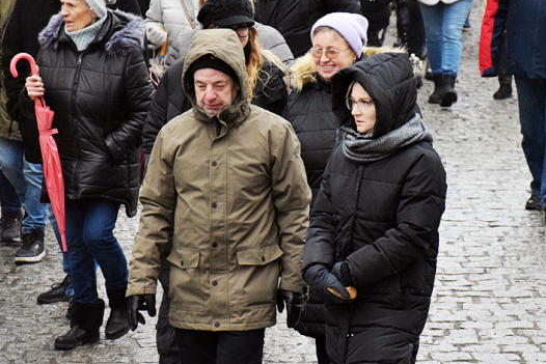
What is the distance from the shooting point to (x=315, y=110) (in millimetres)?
10008

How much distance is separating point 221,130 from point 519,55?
7.74 m

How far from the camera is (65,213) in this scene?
1169cm

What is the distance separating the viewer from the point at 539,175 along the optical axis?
657 inches

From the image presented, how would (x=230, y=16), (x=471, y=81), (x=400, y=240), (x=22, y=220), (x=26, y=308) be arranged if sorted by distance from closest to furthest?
(x=400, y=240) → (x=230, y=16) → (x=26, y=308) → (x=22, y=220) → (x=471, y=81)

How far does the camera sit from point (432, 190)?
325 inches

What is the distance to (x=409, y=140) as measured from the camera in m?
8.32

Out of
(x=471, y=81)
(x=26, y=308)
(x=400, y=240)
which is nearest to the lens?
(x=400, y=240)

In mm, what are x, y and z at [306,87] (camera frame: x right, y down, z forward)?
(166, -464, 10093)

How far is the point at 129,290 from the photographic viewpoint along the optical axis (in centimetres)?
879

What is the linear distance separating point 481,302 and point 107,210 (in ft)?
8.96

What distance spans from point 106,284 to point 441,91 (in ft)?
34.0

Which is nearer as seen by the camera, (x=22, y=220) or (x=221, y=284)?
(x=221, y=284)

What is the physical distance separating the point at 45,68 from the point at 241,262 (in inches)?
126

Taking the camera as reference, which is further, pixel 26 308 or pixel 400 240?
pixel 26 308

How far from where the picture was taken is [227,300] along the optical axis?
8642 mm

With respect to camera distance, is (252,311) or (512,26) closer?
(252,311)

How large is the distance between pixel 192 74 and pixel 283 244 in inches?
32.8

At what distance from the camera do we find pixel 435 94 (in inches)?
876

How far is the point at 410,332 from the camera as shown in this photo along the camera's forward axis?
8.35 meters

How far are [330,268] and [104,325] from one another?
4.36 m

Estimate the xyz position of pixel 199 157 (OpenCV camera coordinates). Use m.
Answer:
(-0.31, -0.11, 8.73)

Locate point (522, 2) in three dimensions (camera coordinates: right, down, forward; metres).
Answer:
(1.96, -1.41, 16.14)
